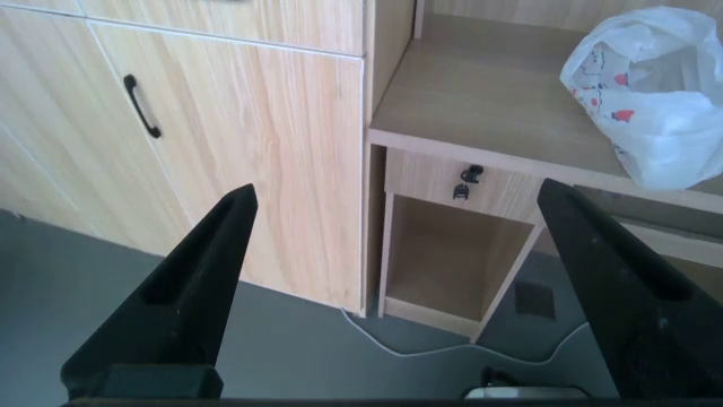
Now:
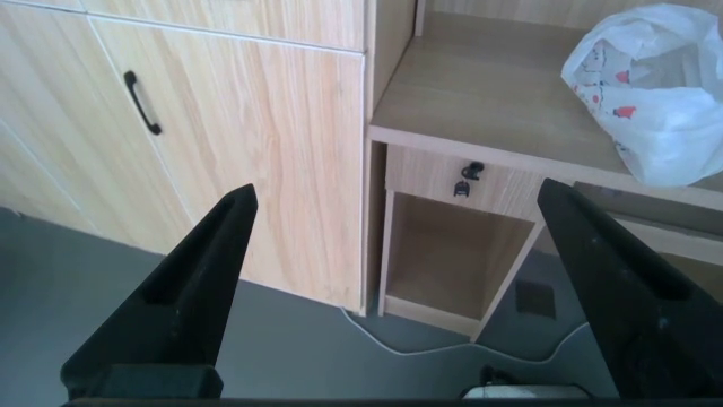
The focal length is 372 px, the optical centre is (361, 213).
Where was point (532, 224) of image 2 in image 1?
[531, 226]
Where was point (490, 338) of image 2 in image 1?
[490, 339]
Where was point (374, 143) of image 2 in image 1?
[373, 146]
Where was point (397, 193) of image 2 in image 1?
[396, 196]
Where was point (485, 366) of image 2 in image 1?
[485, 367]
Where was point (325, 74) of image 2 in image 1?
[325, 77]
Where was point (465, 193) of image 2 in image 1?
[465, 196]
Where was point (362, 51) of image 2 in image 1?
[361, 55]
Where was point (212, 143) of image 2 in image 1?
[212, 146]
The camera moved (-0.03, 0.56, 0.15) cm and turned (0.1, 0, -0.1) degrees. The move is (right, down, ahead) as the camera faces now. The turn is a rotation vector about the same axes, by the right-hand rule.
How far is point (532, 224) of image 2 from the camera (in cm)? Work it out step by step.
Same point in image 1: (531, 226)
Lens distortion: small
Corrected for the turn = (531, 226) rotated by (-0.1, 0, 0.1) degrees = (531, 227)
Disparity in y = 227 - 224 = 3 px, too small to triangulate
Depth by eye ≈ 68.0 cm
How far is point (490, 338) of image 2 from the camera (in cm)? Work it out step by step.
Same point in image 1: (490, 339)
Lens distortion: small
Corrected for the turn = (490, 339) rotated by (-0.1, 0, 0.1) degrees = (490, 340)
Disparity in y = 340 - 338 = 2 px, too small to triangulate
Depth by eye ≈ 105.1 cm
